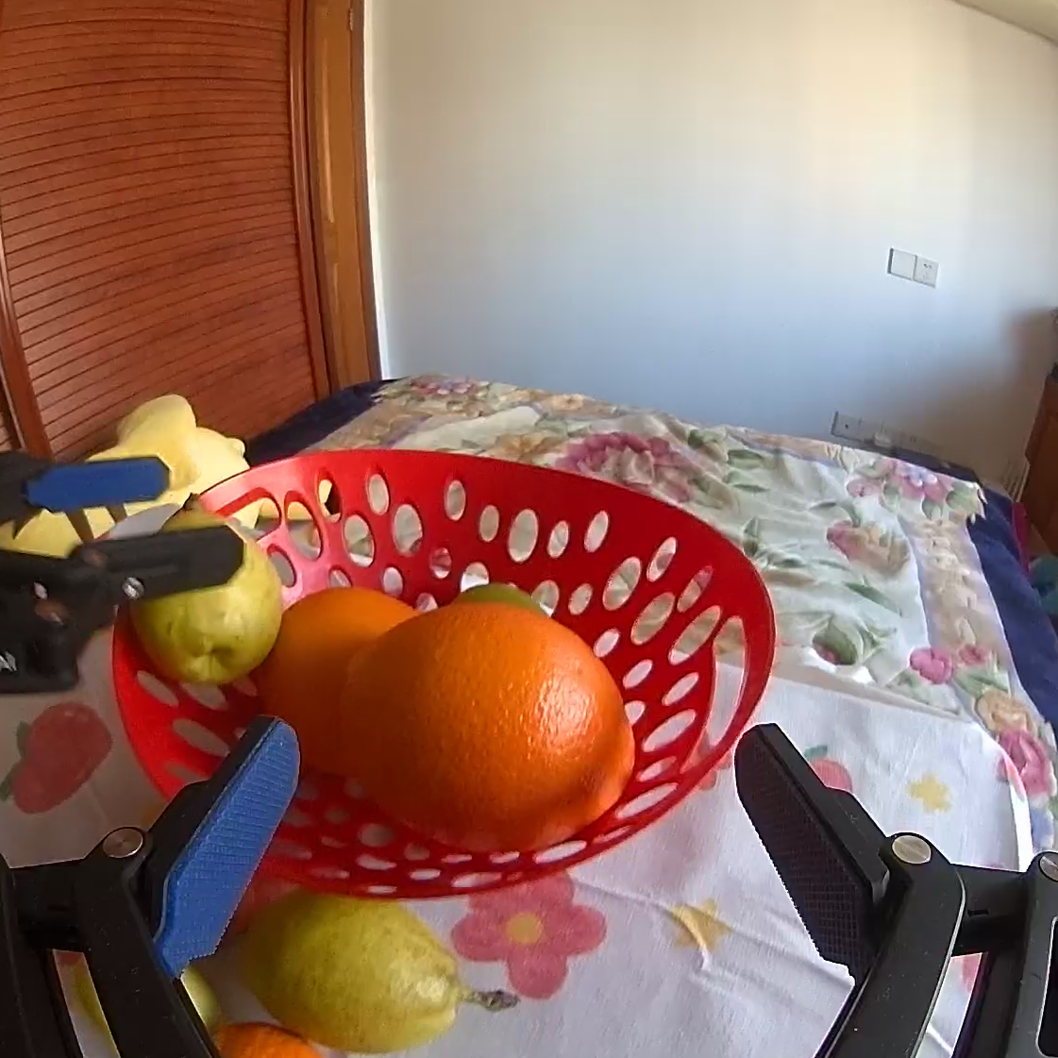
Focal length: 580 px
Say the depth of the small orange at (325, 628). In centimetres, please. Roughly 21cm from the viewpoint.
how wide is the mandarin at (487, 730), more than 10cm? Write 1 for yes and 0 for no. 0
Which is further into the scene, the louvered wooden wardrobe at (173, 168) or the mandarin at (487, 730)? The louvered wooden wardrobe is deeper.
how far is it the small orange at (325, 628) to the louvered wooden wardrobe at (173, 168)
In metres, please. It comes to 0.99m.
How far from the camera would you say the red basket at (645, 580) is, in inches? I'd say 10in.
